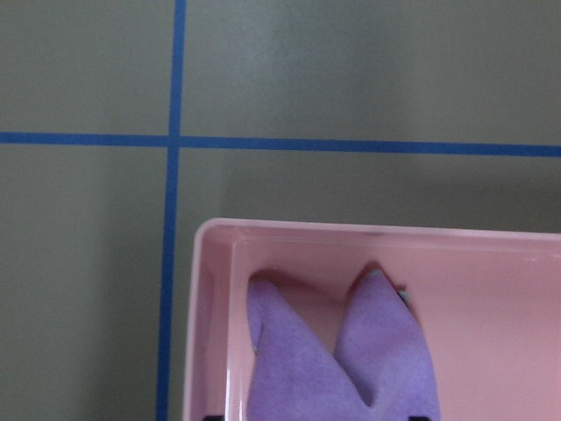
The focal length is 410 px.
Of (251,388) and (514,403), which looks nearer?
(251,388)

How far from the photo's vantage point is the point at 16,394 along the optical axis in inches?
13.42

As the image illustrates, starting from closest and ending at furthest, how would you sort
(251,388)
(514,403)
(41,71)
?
(251,388) → (514,403) → (41,71)

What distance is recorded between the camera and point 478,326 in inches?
13.25

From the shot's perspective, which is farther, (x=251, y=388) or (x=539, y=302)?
(x=539, y=302)

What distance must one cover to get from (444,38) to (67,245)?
1.235 feet

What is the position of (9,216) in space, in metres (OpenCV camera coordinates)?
(-0.237, 0.006, 0.352)

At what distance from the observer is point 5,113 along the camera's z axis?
14.12 inches

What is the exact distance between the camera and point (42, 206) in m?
0.35

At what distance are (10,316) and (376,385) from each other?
1.006ft

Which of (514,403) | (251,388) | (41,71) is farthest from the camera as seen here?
(41,71)

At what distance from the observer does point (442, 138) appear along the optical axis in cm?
35.3

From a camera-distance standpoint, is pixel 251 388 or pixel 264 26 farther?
pixel 264 26

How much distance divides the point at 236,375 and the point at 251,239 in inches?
4.38

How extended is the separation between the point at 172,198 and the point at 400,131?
0.21 m

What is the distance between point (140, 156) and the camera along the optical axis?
354 millimetres

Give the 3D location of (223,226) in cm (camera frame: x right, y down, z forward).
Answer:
(-3.6, 1.1, 25.5)

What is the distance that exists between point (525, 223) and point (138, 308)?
33.8 centimetres

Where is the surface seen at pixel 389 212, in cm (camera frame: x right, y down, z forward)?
(9.3, 0.3, 34.8)

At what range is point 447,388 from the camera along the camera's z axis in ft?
1.09

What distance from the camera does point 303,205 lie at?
350 mm

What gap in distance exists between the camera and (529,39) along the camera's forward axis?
358 millimetres

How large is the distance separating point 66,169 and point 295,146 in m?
0.20
